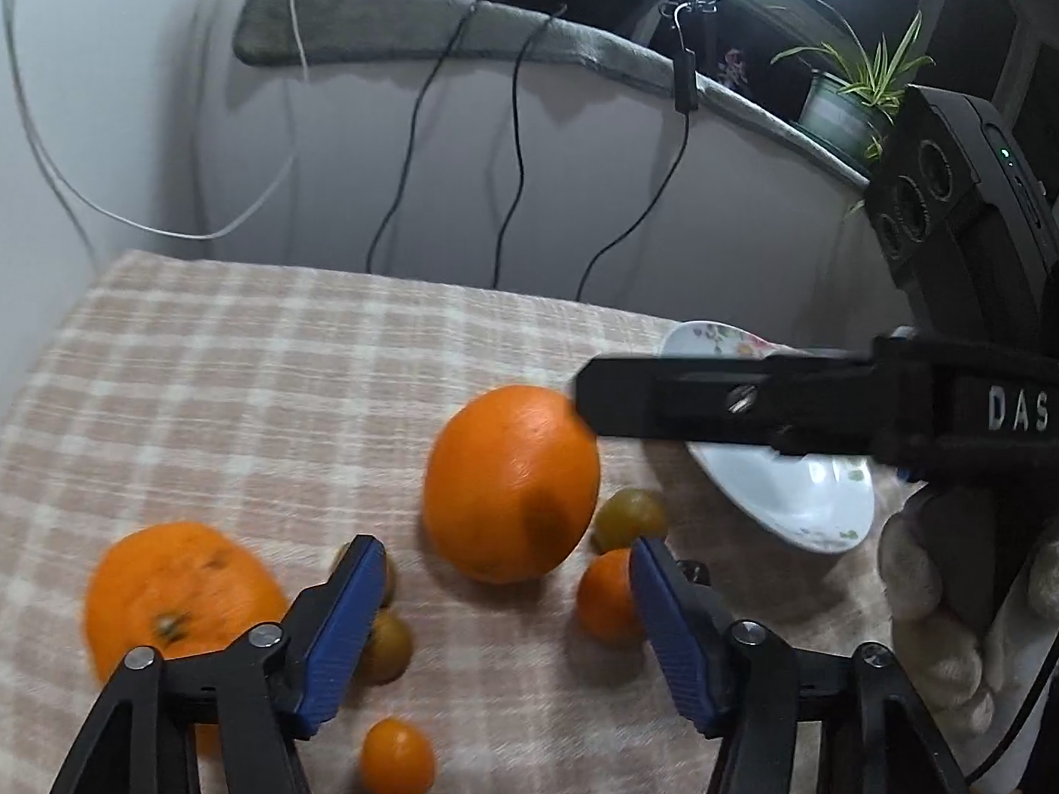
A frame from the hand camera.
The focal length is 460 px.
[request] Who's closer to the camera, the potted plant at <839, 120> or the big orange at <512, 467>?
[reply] The big orange is nearer the lens.
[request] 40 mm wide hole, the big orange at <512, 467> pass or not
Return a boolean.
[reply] False
